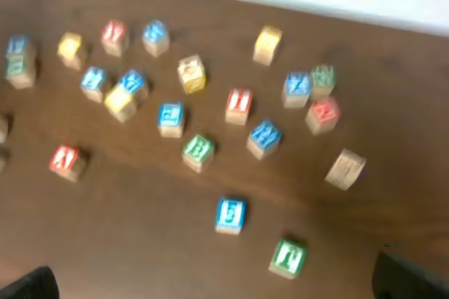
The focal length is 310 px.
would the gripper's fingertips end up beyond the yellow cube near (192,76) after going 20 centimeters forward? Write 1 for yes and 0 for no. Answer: 0
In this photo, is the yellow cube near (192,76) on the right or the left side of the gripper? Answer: left
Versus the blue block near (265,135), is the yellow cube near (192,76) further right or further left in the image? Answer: left
